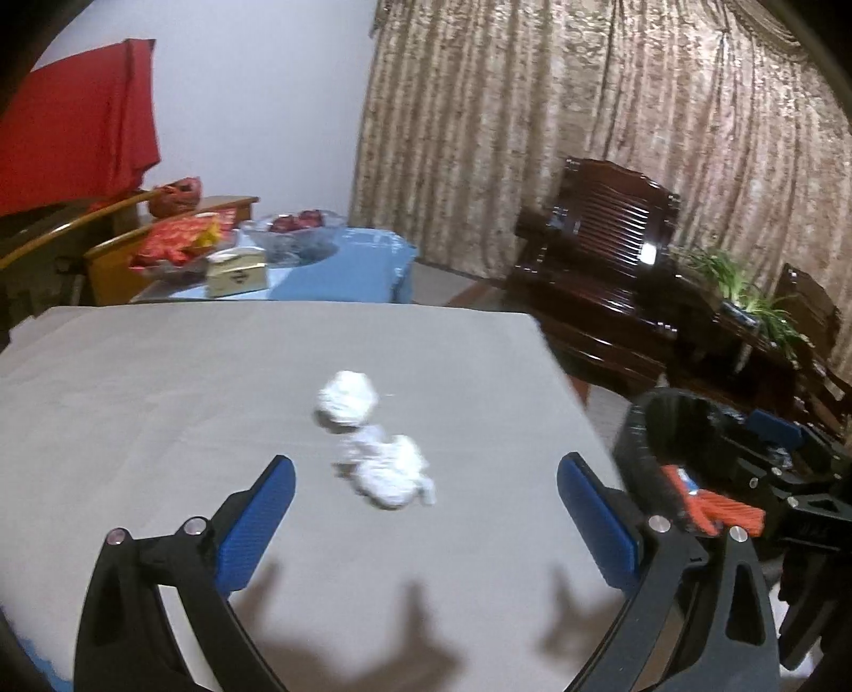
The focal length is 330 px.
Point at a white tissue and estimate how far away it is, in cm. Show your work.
Position in the image: (347, 400)
Opposite edges: (330, 381), (368, 416)
Size in the image = √((368 − 330)² + (416 − 381)²) = 52 px
Physical size ≈ 4.9 cm
Distance = focal length × physical size / size in the image = 330 × 4.9 / 52 = 31.1 cm
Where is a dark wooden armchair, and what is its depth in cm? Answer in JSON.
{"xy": [601, 287], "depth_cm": 138.0}
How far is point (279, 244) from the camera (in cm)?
61.7
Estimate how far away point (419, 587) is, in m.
0.192
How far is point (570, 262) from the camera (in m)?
1.609
